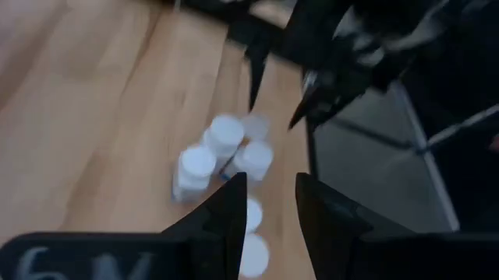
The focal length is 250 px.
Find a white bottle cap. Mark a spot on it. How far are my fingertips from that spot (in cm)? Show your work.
Where the fingertips would meet: pixel (274, 186), depth ≈ 11.0 cm
White bottle cap: pixel (255, 212), depth ≈ 29.3 cm
Ahead = object depth − fingertip depth = 29.3 − 11.0 = 18.3 cm
Right of the fingertips ≈ -0.5 cm
Down from the fingertips ≈ 6.3 cm
Total distance = √(ahead² + right² + down²) = √(18.3² + (-0.5)² + 6.3²) = 19.4 cm
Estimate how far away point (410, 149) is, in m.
2.346
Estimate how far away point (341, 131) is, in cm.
204.9
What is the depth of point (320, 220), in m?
0.079
